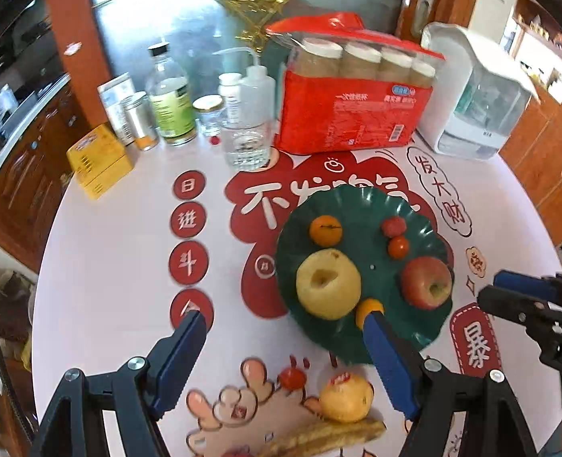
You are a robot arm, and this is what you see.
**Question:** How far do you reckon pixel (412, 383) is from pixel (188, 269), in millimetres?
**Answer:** 284 millimetres

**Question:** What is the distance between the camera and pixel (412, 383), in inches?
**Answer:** 2.4 inches

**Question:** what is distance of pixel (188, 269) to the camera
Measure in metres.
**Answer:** 0.294 metres

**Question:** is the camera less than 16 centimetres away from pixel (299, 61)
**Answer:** no

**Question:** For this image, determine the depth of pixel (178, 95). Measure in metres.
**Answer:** 0.342 metres

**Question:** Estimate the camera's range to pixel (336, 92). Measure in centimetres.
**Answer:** 30.5 centimetres

